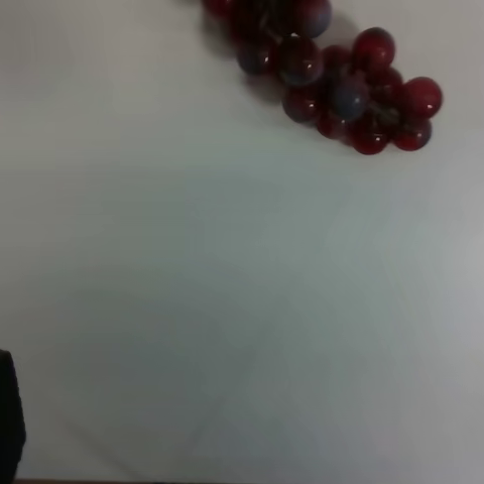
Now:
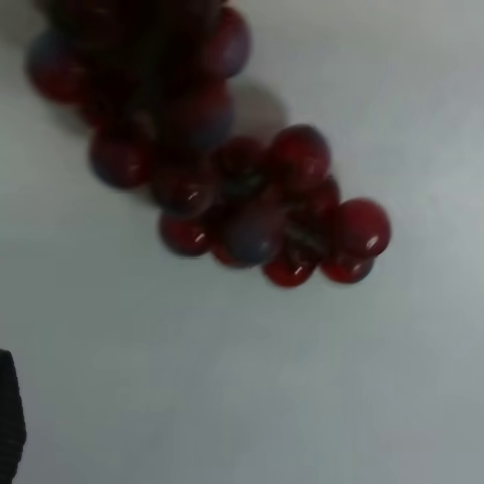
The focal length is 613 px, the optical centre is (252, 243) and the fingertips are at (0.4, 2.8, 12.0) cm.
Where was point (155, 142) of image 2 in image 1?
[279, 43]
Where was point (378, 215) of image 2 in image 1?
[432, 86]
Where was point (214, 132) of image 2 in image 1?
[318, 26]
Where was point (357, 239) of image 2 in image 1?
[419, 103]
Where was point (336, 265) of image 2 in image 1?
[404, 135]
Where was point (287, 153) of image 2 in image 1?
[365, 46]
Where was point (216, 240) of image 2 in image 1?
[322, 107]
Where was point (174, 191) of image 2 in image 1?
[296, 66]
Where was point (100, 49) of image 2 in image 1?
out of view
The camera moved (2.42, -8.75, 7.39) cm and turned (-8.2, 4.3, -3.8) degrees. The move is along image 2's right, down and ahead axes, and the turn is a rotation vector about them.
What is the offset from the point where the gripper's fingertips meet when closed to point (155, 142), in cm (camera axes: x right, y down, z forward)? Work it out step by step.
Match in image 1: (279, 43)
Lens distortion: small
With the camera's turn undone = (279, 43) rotated by (8.2, -4.3, 3.8) degrees = (250, -58)
Disparity in y = -58 − 142 = -200 px
Pixels from centre = -58 − 243 = -301 px
Depth = (focal length × move down − pixels from centre × move ahead) ÷ disparity = (613 × (-8.75) − (-301) × 7.39) ÷ (-200) = (-5363.75 − (-2224.39)) ÷ (-200) = -3139.36 ÷ (-200) = 15.7 cm
Right of the camera = (x − centre x) × depth ÷ focal length = (155 − 252) × 15.7 ÷ 613 = -2.5 cm
Down from the camera = (y − centre y) × depth ÷ focal length = (142 − 243) × 15.7 ÷ 613 = -2.6 cm
From the fingertips = (right, down, depth) − fingertips = (-2.5, -2.6, 15.7) − (0.4, 2.8, 12.0) = (-2.9, -5.4, 3.7) cm
Between the fingers? no
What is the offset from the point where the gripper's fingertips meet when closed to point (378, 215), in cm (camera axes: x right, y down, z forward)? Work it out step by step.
Match in image 1: (432, 86)
Lens distortion: small
With the camera's turn undone = (432, 86) rotated by (8.2, -4.3, 3.8) degrees = (403, 4)
Disparity in y = 4 − 215 = -211 px
Pixels from centre = 4 − 243 = -239 px
Depth = (focal length × move down − pixels from centre × move ahead) ÷ disparity = (613 × (-8.75) − (-239) × 7.39) ÷ (-211) = (-5363.75 − (-1766.21)) ÷ (-211) = -3597.54 ÷ (-211) = 17.0 cm
Right of the camera = (x − centre x) × depth ÷ focal length = (378 − 252) × 17.0 ÷ 613 = 3.5 cm
Down from the camera = (y − centre y) × depth ÷ focal length = (215 − 243) × 17.0 ÷ 613 = -0.8 cm
From the fingertips = (right, down, depth) − fingertips = (3.5, -0.8, 17.0) − (0.4, 2.8, 12.0) = (3.1, -3.6, 5.0) cm
Between the fingers? no
